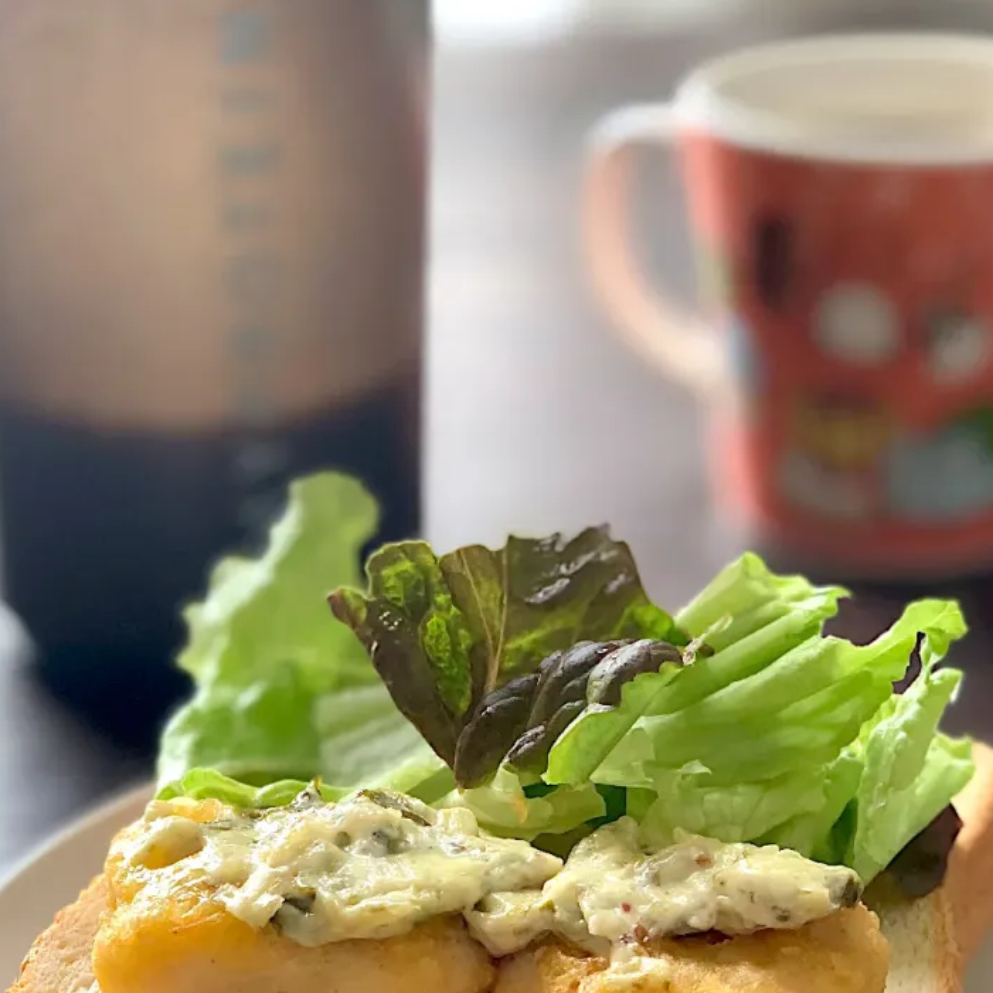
Let me know how far beyond the open-faced sandwich near [512, 954] the red patterned mug near [877, 285] sits along the viewing direction. Answer in cm. Number only.
20.0
Compute the depth of the shredded lettuce in camera coordinates. Answer in cm. Number only.
44.1
What is the depth value of the surface at [99, 750], in cm? Number only.
58.5
Not the pixel distance, the real one: how far is the shredded lettuce near [611, 745] from the open-faced sandwich near [512, 954], in cm? Number only.
3.4
what is distance between the red patterned mug near [877, 285] and the surface at [99, 750]
Answer in cm. Number only.
17.0
